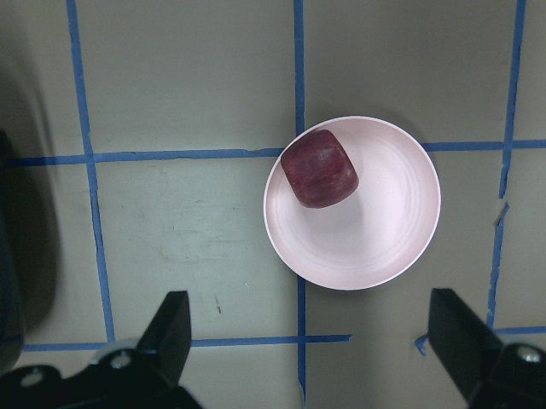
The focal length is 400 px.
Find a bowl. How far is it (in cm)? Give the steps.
Location: (355, 243)
Endpoints: (352, 116), (352, 289)
Span in pixels = 289 - 116 = 173 px
Actual span ≈ 19.7 cm
Depth = focal length * actual span / span in pixels = 400 * 19.7 / 173 = 45.5 cm
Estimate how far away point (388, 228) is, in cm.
46.8
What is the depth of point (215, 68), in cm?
43.1
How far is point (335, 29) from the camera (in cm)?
42.5
